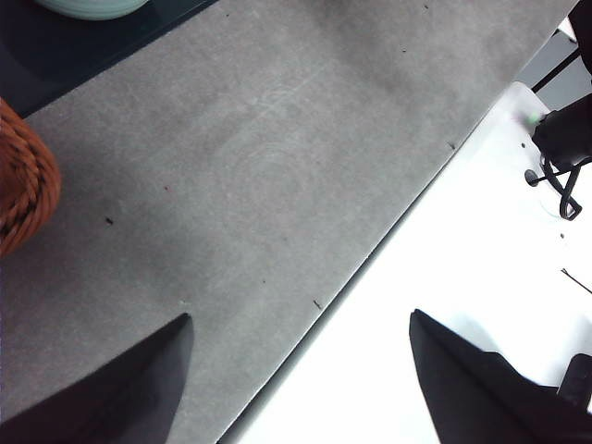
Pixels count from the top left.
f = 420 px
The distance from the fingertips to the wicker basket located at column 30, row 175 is 169 mm.
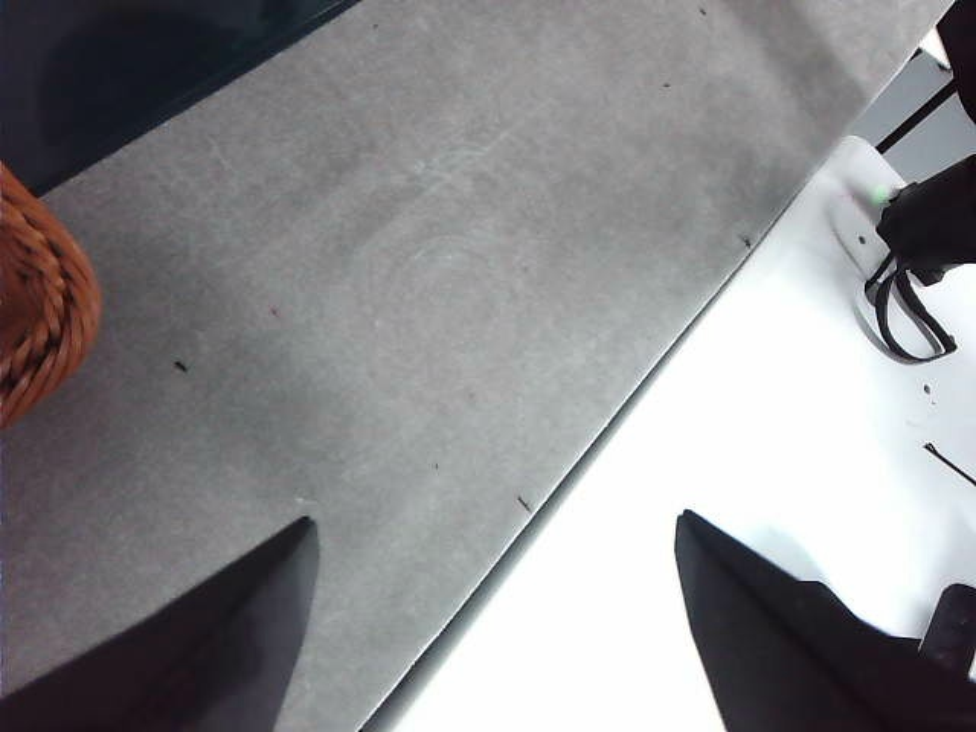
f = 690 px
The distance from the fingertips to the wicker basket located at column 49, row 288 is 168 mm.
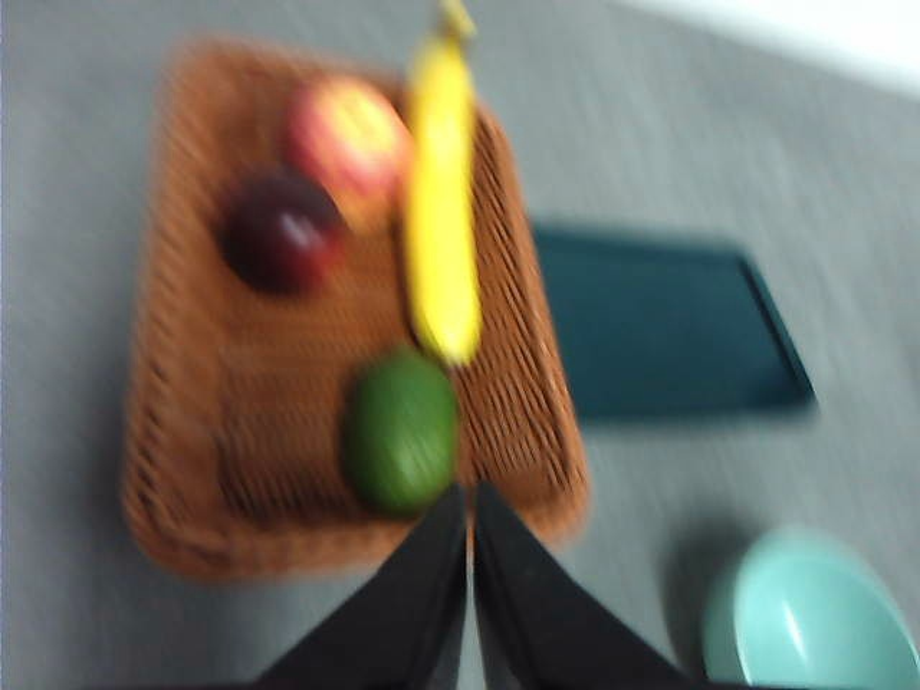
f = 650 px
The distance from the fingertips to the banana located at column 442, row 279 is 250 mm.
